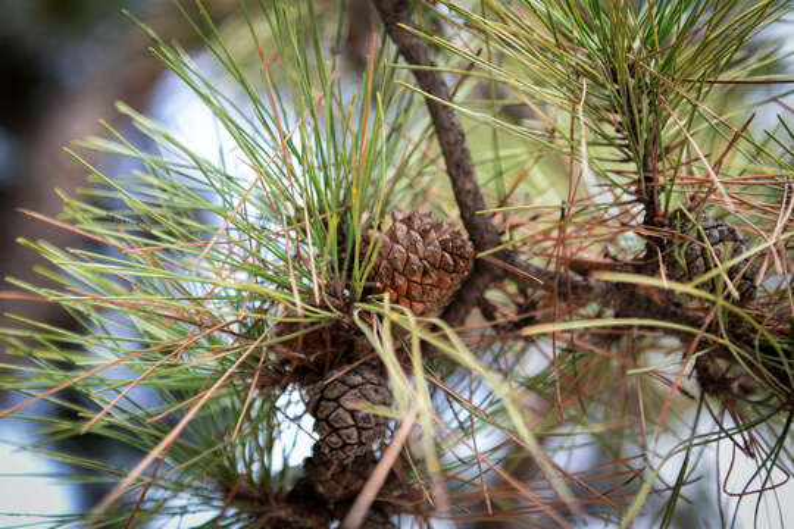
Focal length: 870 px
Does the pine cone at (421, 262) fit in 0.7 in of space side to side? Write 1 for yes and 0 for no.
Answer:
0
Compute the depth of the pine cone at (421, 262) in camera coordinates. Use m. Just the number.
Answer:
0.378
